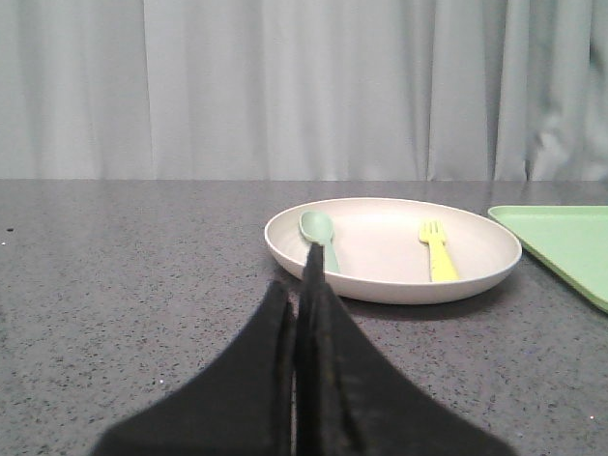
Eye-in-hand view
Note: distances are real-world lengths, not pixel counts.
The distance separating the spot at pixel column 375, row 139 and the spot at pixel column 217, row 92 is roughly 25.4 centimeters.
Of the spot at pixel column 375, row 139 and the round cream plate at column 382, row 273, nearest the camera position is the round cream plate at column 382, row 273.
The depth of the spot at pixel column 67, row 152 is 73.7 centimeters.
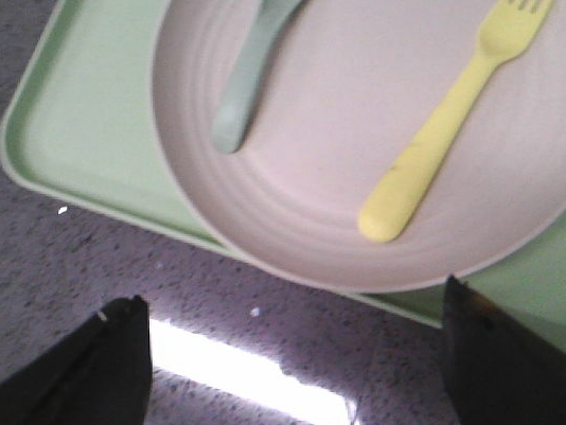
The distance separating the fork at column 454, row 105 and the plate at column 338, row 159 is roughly 6.3 centimeters.
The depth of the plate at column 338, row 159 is 27.4 centimeters.
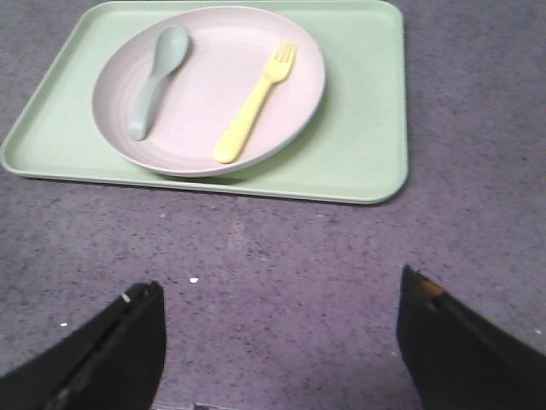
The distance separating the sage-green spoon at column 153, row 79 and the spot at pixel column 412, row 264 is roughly 31.9 centimeters.
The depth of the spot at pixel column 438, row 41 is 43.7 centimeters.
